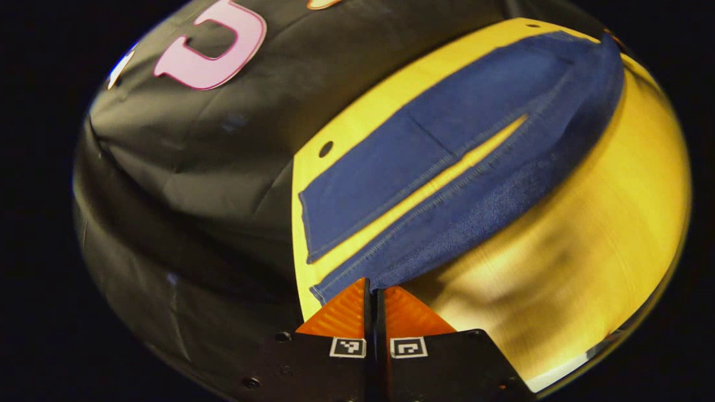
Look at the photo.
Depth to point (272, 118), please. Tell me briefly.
Approximately 514 mm.

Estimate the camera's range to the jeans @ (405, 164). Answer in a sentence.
It's roughly 290 mm from the lens.

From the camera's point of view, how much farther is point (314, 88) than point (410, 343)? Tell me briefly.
Just about 417 mm.

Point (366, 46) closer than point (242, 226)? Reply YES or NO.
YES.

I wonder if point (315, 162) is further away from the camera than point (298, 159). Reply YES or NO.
NO.

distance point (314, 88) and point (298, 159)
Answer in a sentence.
The distance is about 248 mm.

